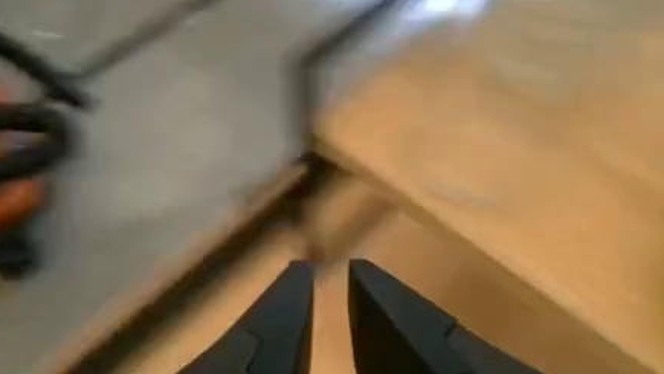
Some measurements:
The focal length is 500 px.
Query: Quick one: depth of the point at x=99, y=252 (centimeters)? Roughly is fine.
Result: 122 cm
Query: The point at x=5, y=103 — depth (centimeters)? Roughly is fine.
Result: 103 cm
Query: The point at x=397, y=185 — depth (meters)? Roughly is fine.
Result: 0.18 m
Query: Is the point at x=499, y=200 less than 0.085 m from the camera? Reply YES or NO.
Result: NO
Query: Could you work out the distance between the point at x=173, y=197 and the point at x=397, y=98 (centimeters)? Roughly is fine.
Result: 121 cm
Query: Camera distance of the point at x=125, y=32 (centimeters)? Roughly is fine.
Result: 170 cm
